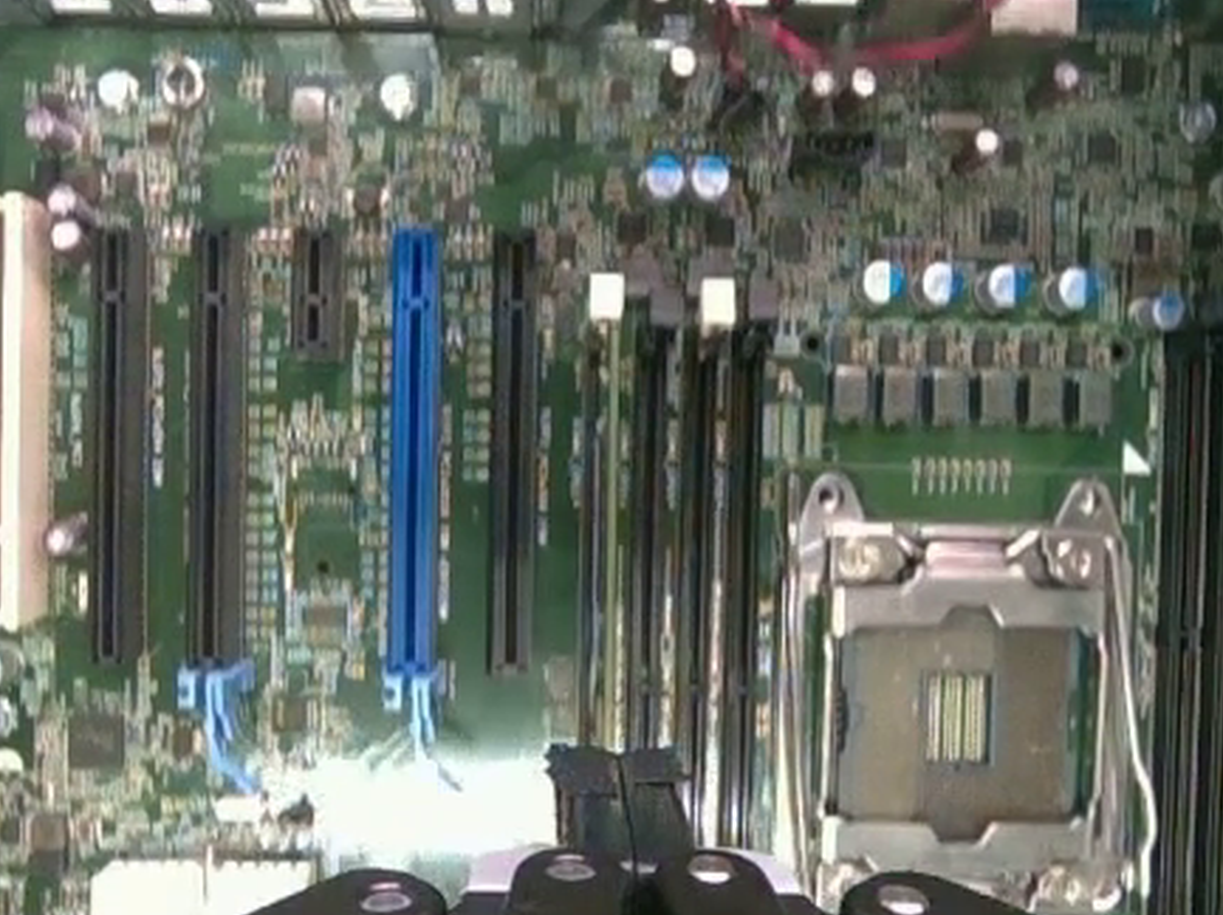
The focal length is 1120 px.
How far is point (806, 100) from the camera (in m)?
0.229
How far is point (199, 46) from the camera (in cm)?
23.3
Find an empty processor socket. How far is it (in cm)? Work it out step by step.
Location: (956, 718)
Endpoints: (828, 713), (1135, 688)
Apparent size = sqrt((1135 - 828)**2 + (713 - 688)**2) = 308 px
Actual size ~ 6.7 cm
Distance = focal length * actual size / apparent size = 1120 * 6.7 / 308 = 24.4 cm
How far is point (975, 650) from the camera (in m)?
0.237
